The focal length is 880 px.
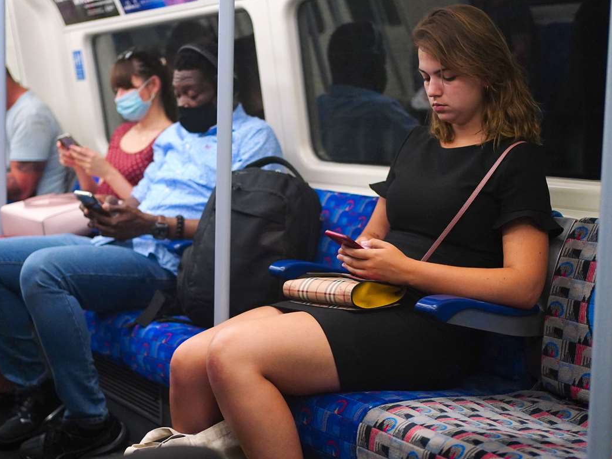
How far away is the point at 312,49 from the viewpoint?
396cm

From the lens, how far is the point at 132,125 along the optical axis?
14.9 feet

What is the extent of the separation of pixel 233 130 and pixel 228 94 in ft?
4.05

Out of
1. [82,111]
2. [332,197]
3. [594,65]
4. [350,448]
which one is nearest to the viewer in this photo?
[350,448]

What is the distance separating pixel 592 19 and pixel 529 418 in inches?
51.5

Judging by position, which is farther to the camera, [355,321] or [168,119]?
[168,119]

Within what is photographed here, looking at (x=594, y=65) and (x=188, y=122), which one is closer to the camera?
(x=594, y=65)

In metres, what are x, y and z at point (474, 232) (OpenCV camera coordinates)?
(0.47, 0.01, 2.49)

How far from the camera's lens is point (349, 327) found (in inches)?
92.7

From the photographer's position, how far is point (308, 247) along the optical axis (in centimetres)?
331

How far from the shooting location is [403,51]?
358cm

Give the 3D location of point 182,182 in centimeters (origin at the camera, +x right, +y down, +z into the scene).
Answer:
(-52, -20, 371)

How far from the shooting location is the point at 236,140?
365 centimetres

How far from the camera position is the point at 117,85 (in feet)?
13.8

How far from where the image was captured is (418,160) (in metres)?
2.69

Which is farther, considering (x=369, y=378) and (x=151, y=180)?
(x=151, y=180)

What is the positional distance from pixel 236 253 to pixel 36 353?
110 centimetres

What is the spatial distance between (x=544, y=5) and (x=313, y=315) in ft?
4.45

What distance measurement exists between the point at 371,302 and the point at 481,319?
0.30m

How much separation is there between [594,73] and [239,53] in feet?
6.30

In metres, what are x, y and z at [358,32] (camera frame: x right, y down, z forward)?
(0.22, -0.84, 3.76)

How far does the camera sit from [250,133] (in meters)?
3.67

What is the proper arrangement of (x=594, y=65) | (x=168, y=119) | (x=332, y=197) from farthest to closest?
(x=168, y=119), (x=332, y=197), (x=594, y=65)
